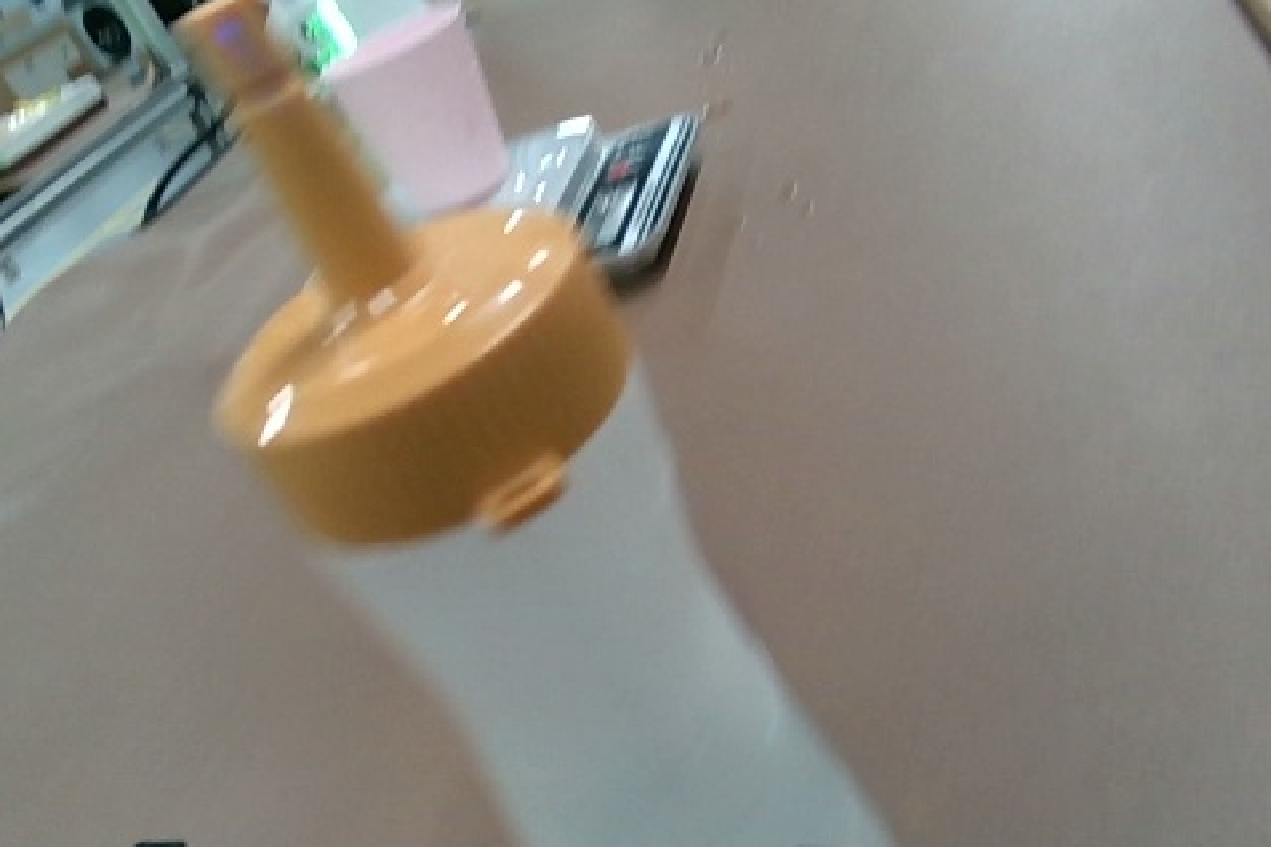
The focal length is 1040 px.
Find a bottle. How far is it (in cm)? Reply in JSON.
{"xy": [440, 408], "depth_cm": 12.7}
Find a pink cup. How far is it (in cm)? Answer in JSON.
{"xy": [411, 89], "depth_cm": 48.4}
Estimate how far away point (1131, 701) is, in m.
0.223
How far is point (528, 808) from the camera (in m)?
0.178
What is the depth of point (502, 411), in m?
0.129
